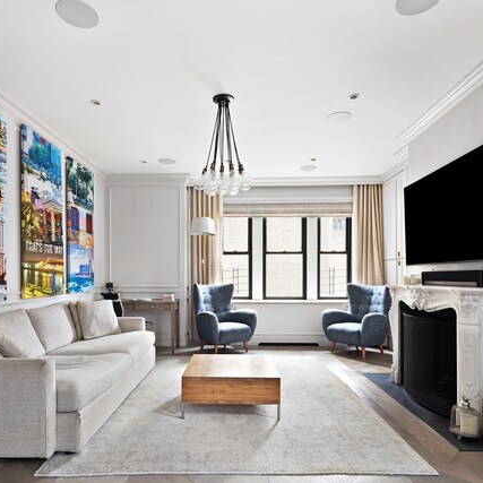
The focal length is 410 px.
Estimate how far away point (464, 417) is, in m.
2.797
